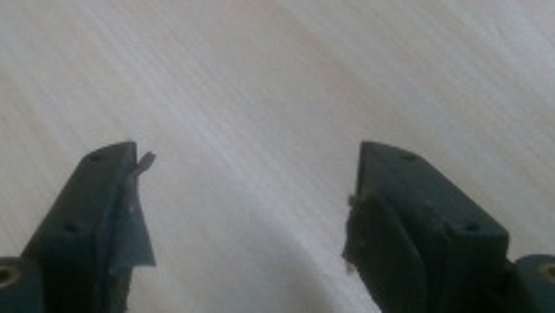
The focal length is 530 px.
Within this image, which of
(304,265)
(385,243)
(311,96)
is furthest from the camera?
(311,96)

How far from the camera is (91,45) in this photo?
155 mm

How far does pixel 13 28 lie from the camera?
0.15 metres

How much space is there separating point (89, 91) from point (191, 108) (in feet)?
0.10

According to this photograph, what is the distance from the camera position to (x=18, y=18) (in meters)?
0.16

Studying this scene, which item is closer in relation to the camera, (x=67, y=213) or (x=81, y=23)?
(x=67, y=213)

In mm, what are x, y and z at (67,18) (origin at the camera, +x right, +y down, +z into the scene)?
(-66, -43, 158)

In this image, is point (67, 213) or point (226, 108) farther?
point (226, 108)

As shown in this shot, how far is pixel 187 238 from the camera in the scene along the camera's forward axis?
135mm

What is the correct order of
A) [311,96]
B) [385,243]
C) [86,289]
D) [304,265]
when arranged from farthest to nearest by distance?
[311,96] → [304,265] → [385,243] → [86,289]

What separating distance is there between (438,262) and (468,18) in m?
0.12

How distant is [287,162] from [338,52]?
40mm

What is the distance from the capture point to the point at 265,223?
0.456ft

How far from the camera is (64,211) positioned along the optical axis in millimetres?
74

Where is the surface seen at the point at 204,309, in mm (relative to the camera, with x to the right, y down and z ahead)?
(-18, 37, 128)

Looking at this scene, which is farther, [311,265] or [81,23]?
[81,23]

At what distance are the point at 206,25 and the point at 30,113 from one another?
2.33 inches

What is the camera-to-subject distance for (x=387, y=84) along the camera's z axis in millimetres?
161

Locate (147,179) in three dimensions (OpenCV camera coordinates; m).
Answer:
(-0.035, 0.006, 0.140)

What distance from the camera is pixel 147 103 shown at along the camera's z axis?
149 mm

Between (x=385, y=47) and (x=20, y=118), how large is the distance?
0.11 meters

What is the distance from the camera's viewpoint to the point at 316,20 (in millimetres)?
168
